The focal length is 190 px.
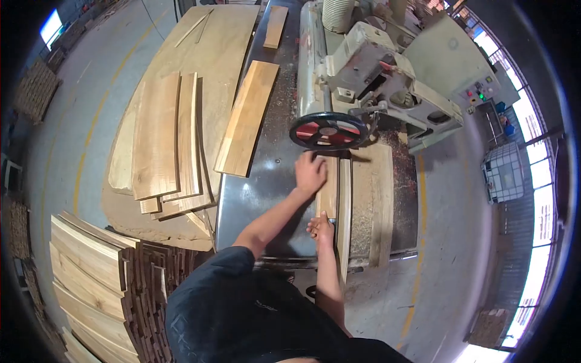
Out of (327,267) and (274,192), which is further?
(274,192)

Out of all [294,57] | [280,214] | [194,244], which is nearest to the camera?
[280,214]

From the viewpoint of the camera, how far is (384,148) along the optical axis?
0.735 meters

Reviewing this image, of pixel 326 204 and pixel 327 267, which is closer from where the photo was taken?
pixel 327 267

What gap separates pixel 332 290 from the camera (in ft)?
1.451

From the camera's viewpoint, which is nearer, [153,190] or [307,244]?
[153,190]

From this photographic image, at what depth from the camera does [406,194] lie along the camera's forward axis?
0.752 meters

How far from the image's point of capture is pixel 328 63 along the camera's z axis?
497 millimetres

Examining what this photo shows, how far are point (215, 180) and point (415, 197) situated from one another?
0.905 metres

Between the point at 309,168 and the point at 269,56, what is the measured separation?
58.7cm

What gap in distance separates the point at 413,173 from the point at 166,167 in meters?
1.070

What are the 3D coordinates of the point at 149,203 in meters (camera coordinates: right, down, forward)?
(-0.463, 0.071, 0.498)

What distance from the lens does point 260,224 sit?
43.8 cm

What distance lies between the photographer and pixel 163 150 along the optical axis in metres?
0.526

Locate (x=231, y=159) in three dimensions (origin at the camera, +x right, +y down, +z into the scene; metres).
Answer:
(-0.188, -0.078, 0.606)

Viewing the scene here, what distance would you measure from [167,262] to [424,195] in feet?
8.667

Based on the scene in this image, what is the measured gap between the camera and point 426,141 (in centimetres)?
84.1

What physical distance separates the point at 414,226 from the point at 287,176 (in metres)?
0.668

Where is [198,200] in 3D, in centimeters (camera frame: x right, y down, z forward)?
(-29.4, 6.1, 56.9)

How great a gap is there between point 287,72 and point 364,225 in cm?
73.5

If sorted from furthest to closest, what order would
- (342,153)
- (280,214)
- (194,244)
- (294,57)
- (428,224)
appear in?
(428,224), (294,57), (342,153), (194,244), (280,214)

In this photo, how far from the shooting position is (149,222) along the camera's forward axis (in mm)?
547

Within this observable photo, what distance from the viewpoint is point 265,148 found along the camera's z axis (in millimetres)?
656
